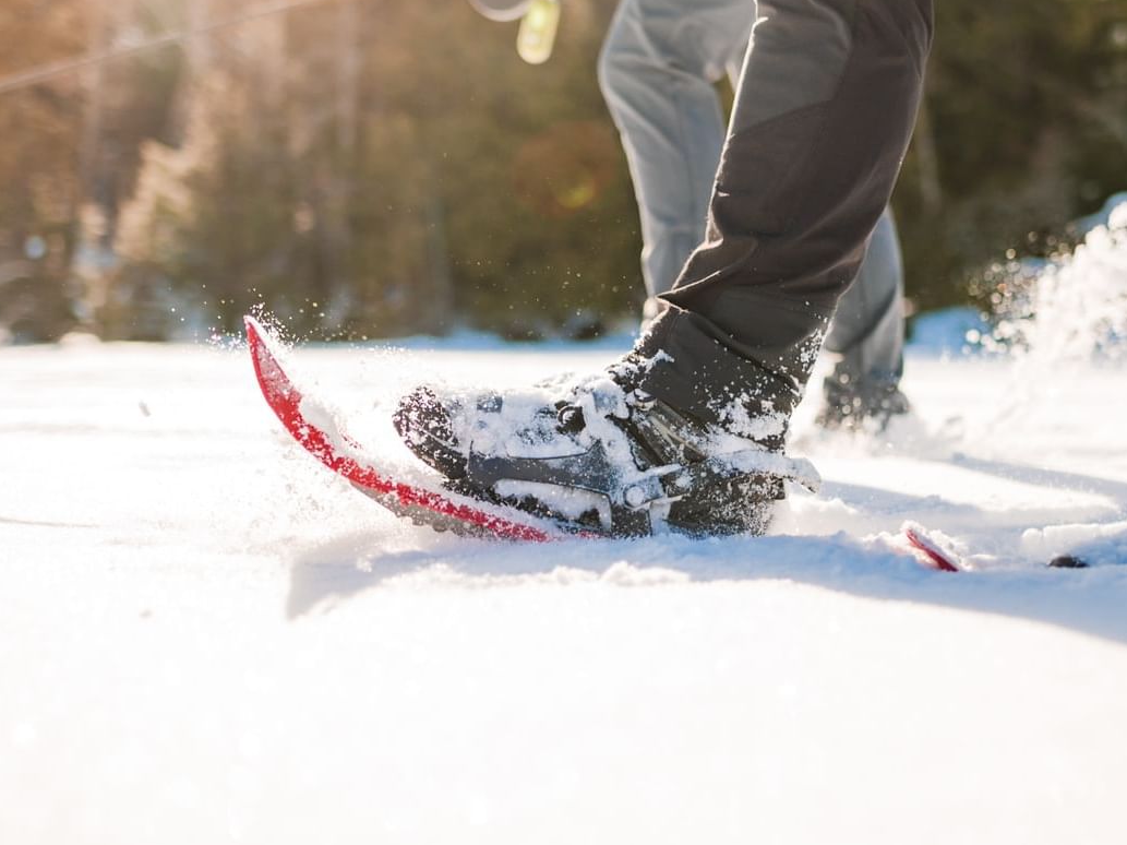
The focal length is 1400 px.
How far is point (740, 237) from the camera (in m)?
1.075
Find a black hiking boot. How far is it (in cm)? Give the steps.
Pixel: (598, 456)
Opposite edges: (393, 423), (811, 488)
Span in pixels = √((811 − 393)² + (488 − 423)²) = 423 px
Real span ≈ 31.6 cm
Distance = focal length × real span / span in pixels = 1400 × 31.6 / 423 = 104.6 cm
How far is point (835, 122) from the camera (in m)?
1.084
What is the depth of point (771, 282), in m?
1.076
